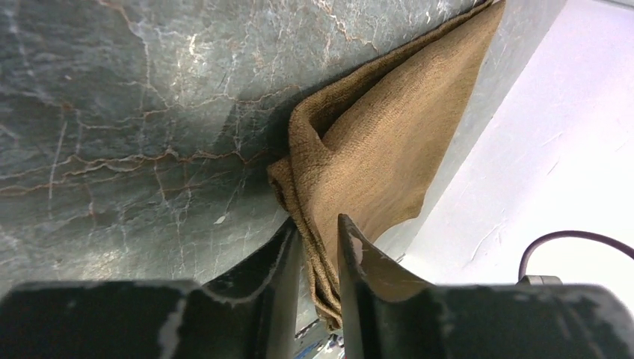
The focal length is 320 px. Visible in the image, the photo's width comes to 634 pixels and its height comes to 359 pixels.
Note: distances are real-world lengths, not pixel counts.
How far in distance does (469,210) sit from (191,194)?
2.606ft

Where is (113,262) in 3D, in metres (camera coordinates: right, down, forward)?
(-0.062, 0.024, 0.095)

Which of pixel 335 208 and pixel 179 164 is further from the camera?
pixel 335 208

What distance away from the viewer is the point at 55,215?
0.243 ft

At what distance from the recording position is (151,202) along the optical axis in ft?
0.31

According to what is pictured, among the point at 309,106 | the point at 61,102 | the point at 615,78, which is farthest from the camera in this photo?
the point at 615,78

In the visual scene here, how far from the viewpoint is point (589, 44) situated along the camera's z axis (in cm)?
69.1

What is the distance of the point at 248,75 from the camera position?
98 mm

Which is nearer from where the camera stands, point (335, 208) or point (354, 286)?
point (354, 286)

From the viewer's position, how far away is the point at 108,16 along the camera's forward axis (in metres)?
0.06

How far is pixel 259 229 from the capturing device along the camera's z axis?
15.4 centimetres

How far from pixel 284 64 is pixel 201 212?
0.06 m

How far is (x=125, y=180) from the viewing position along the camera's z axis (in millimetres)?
84

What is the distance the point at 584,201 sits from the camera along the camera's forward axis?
69.0cm

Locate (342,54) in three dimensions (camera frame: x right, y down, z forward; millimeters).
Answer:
(8, -51, 130)

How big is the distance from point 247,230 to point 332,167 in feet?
0.16

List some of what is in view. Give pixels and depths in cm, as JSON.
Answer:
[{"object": "napkin", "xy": [374, 149], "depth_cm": 17.3}]

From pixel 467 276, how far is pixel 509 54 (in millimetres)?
538
